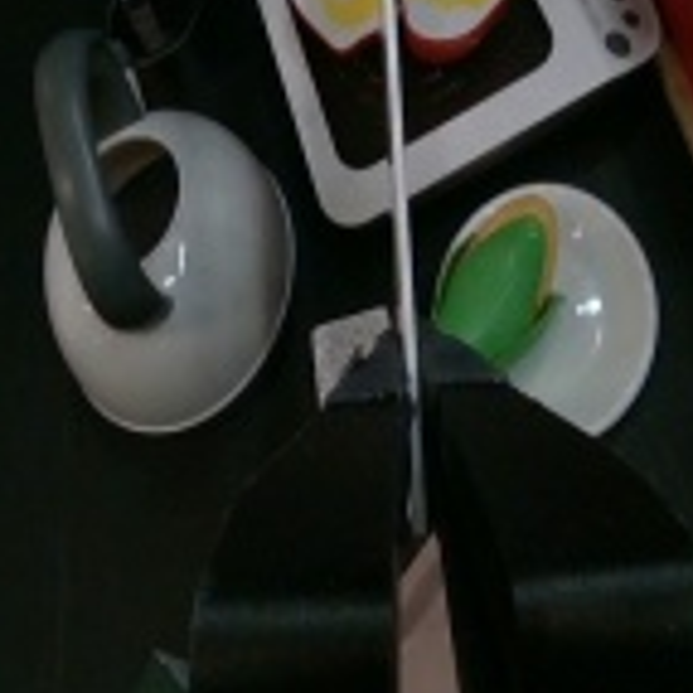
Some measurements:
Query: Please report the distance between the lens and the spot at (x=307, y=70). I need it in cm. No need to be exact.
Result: Somewhere near 42 centimetres.
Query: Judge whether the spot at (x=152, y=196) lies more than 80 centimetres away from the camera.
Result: No
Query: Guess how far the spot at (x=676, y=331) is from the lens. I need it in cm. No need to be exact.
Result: It's roughly 36 centimetres from the lens.
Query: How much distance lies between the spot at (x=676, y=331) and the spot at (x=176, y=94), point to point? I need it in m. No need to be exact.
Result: It comes to 0.31 metres.
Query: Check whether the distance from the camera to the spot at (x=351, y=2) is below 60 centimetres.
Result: Yes
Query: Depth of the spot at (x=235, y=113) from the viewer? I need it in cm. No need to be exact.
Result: The camera is 46 centimetres from the spot at (x=235, y=113).
